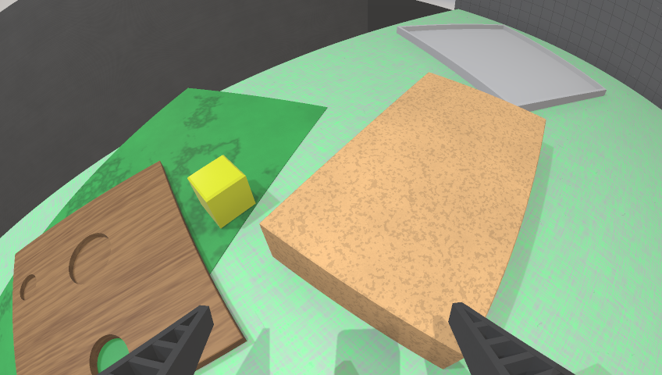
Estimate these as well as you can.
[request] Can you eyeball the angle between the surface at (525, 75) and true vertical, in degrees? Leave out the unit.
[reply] 90
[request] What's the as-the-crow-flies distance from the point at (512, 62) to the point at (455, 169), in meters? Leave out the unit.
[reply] 0.355
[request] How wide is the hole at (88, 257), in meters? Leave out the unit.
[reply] 0.050
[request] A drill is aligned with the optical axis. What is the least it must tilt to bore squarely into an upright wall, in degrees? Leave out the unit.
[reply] 48
